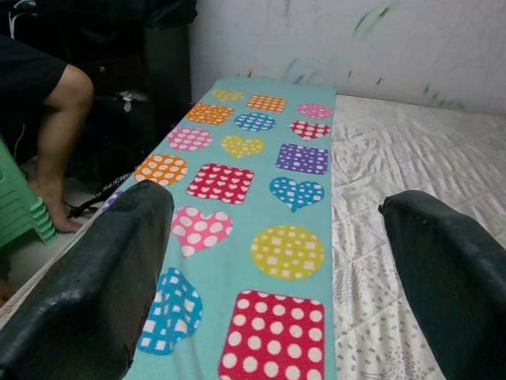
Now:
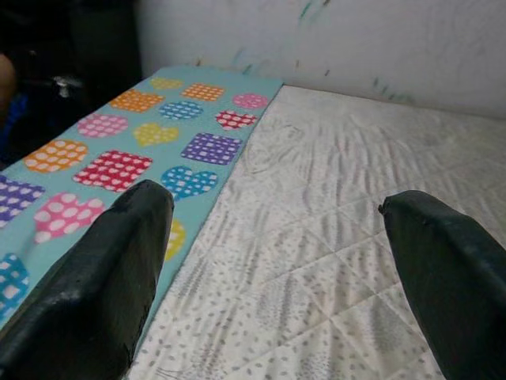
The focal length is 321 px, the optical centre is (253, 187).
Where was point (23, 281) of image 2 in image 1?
[193, 294]
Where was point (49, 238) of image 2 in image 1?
[194, 252]
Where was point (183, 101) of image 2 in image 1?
[252, 113]
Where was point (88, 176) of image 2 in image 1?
[201, 190]
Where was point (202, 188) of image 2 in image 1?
[313, 197]
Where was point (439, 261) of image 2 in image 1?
on the gripper
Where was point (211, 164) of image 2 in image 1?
[309, 174]
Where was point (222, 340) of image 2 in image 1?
[406, 343]
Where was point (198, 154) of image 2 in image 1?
[293, 165]
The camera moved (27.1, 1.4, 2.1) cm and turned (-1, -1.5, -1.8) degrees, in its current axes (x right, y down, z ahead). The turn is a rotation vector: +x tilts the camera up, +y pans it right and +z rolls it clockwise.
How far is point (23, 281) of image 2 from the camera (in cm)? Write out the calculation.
Match in image 1: (193, 294)
Lens distortion: small
With the camera's turn undone = (193, 294) rotated by (1, 1.5, 1.8) degrees = (199, 286)
Disparity in x = 199 - 23 = 176 px
Pixels from centre = 199 - 253 = -54 px
Depth = (focal length * move right - pixels from centre * move ahead) / disparity = (321 * 27.1 - (-54) * 2.1) / 176 = (8699.1 - (-113.4)) / 176 = 8812.5 / 176 = 50.1 cm
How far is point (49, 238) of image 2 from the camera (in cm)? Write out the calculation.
Match in image 1: (194, 252)
Lens distortion: small
With the camera's turn undone = (194, 252) rotated by (1, 1.5, 1.8) degrees = (201, 244)
Disparity in x = 201 - 49 = 152 px
Pixels from centre = 201 - 253 = -52 px
Depth = (focal length * move right - pixels from centre * move ahead) / disparity = (321 * 27.1 - (-52) * 2.1) / 152 = (8699.1 - (-109.2)) / 152 = 8808.3 / 152 = 57.9 cm
